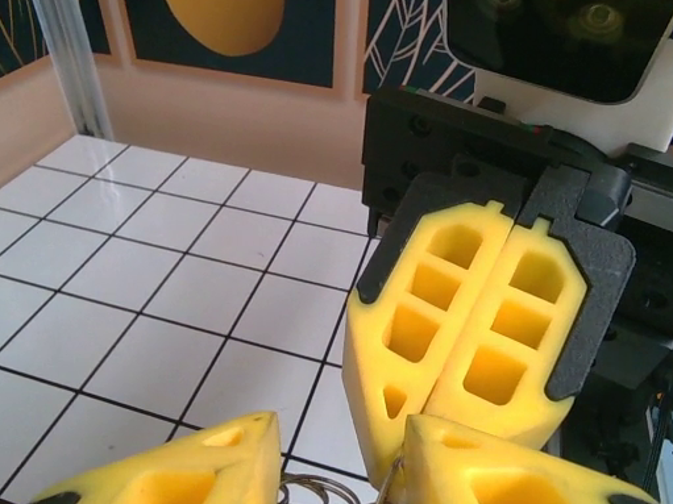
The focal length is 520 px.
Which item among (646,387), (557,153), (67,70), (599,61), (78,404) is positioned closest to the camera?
(599,61)

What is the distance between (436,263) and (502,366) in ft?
0.085

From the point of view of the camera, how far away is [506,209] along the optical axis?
12.2 centimetres

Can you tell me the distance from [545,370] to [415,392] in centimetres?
2.7

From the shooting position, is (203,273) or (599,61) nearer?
(599,61)

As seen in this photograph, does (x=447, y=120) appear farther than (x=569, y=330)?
Yes

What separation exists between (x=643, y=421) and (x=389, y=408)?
44.5 cm

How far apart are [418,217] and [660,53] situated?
58mm

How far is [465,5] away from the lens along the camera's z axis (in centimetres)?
11.2

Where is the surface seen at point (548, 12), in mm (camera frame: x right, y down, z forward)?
(42, -48, 103)

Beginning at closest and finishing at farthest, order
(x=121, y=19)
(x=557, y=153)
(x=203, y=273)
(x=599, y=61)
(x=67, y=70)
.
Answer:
(x=599, y=61), (x=557, y=153), (x=203, y=273), (x=121, y=19), (x=67, y=70)

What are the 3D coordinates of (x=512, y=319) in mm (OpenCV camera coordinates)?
(38, 15, 113)

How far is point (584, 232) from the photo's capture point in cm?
11.6

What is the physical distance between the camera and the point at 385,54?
0.669m

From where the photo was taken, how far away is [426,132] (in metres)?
0.144

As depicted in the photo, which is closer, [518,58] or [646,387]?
[518,58]

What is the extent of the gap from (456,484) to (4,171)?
2.688ft

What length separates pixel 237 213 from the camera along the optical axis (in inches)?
26.44

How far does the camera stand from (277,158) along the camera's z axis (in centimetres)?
80.2

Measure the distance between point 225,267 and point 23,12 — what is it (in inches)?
18.79

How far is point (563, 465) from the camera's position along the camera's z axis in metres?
0.072

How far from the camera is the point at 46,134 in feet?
2.592

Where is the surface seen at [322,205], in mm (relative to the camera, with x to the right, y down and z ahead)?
(-19, -61, 694)
